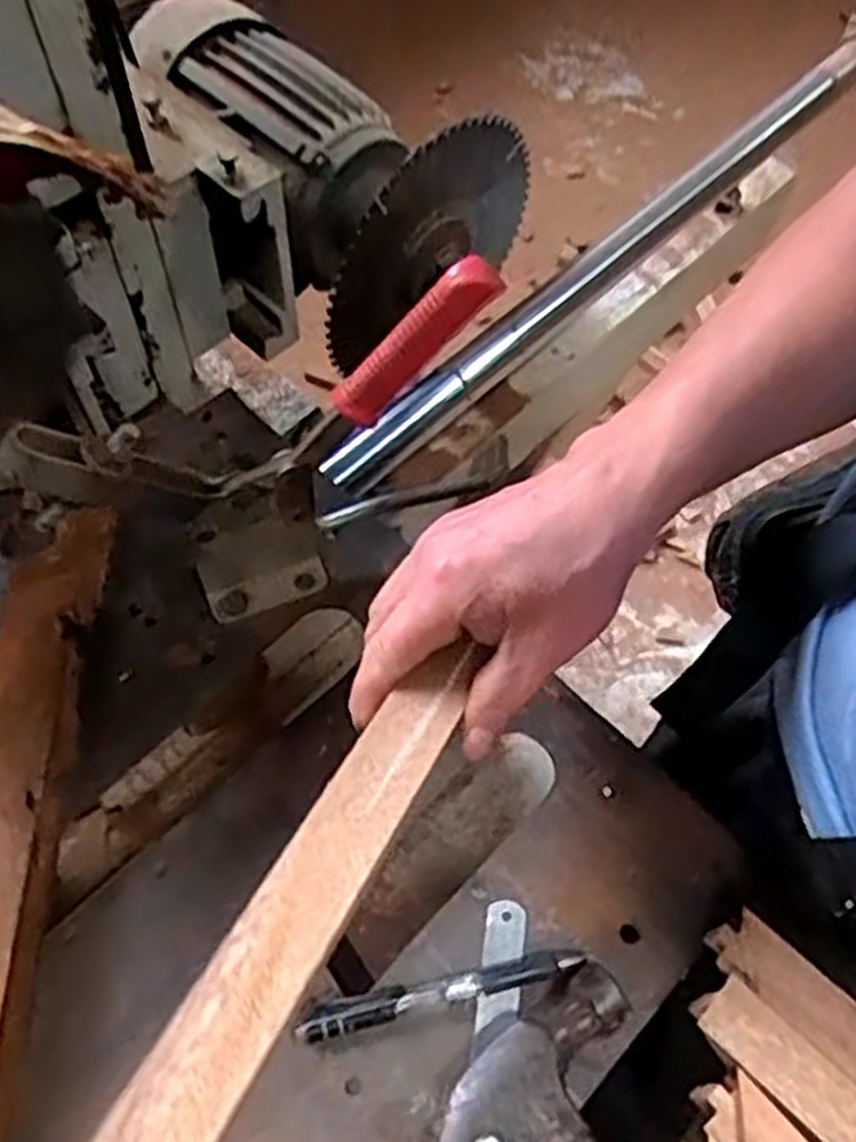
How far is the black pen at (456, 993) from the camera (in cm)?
44.1
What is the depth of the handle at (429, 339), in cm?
42.0
